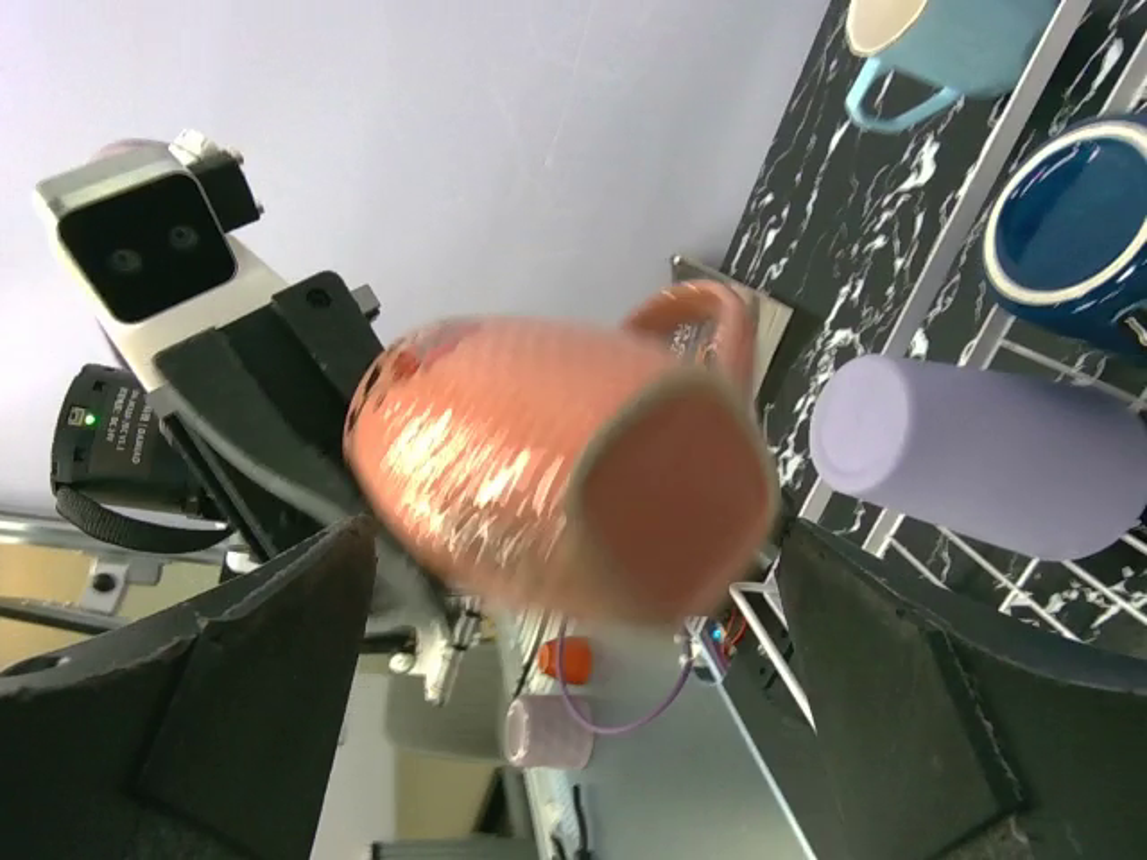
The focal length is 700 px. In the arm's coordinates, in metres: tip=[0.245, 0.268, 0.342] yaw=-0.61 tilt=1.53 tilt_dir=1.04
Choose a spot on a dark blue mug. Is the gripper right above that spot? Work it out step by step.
Dark blue mug: pixel (1065, 237)
Where the gripper would land: (572, 529)
Error right in the image: about 0.037 m
Error up in the image: about 0.148 m
Image right, in the arm's axes = (cos(yaw), sin(yaw)) = (cos(-0.61), sin(-0.61)) = (0.820, -0.573)
Image up, in the arm's axes = (-sin(yaw), cos(yaw)) = (0.573, 0.820)
Move = error right * image right + error up * image up = 0.037 * (0.820, -0.573) + 0.148 * (0.573, 0.820) = (0.115, 0.100) m
New position = tip + move = (0.245, 0.268) + (0.115, 0.100) = (0.360, 0.368) m
Length of the move = sqrt(0.115^2 + 0.100^2) = 0.152 m
Lined up (within 0.02 m)? 0.152 >= 0.02, so no
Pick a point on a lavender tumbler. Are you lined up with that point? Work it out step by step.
Lavender tumbler: pixel (1029, 464)
Where the gripper would land: (572, 529)
Error right in the image: about -0.023 m, after correcting for the viewing angle (in raw pixels, the point is right of the landing spot)
Error up in the image: about 0.084 m
Image right, in the arm's axes = (cos(yaw), sin(yaw)) = (cos(-0.61), sin(-0.61)) = (0.820, -0.573)
Image up, in the arm's axes = (-sin(yaw), cos(yaw)) = (0.573, 0.820)
Move = error right * image right + error up * image up = -0.023 * (0.820, -0.573) + 0.084 * (0.573, 0.820) = (0.029, 0.082) m
New position = tip + move = (0.245, 0.268) + (0.029, 0.082) = (0.274, 0.350) m
Length of the move = sqrt(0.029^2 + 0.082^2) = 0.087 m
Lined up (within 0.02 m)? 0.087 >= 0.02, so no
